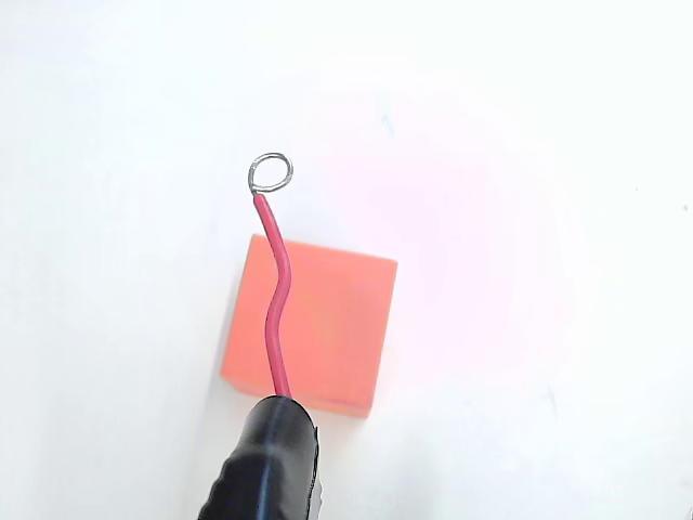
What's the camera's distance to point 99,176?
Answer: 29.7 centimeters
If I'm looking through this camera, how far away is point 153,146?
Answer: 30.2 centimeters
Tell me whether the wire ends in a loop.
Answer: Yes, the wire ends in a small loop.
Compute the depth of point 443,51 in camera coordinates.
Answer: 32.3 centimeters
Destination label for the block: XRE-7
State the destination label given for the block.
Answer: XRE-7
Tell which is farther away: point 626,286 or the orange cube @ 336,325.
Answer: point 626,286
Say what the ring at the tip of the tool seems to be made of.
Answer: It seems to be made of bare metal wire.
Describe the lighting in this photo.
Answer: The lighting is very bright, leaving the pale background looking washed out.
